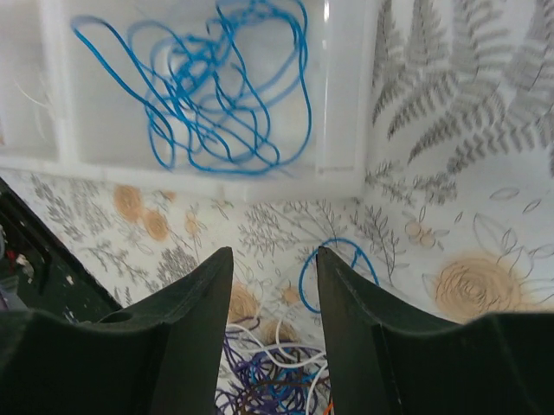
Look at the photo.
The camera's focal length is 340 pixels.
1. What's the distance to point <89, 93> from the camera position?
21.5 cm, roughly.
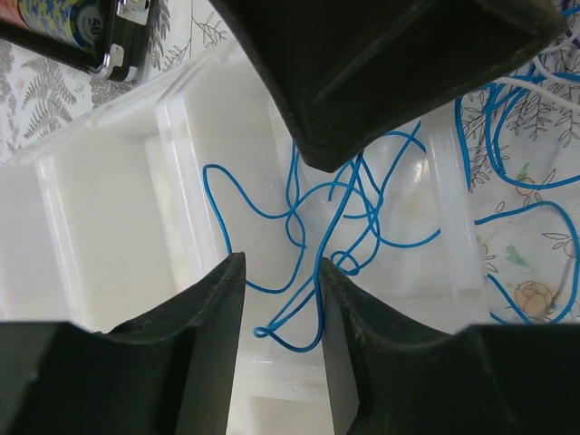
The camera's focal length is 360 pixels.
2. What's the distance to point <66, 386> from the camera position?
3.4 cm, roughly.
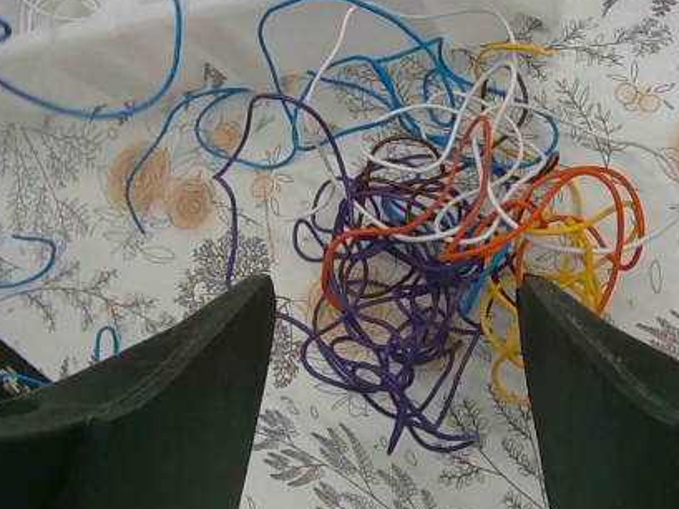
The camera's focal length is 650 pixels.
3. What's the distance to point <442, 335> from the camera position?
26.4 cm, roughly.
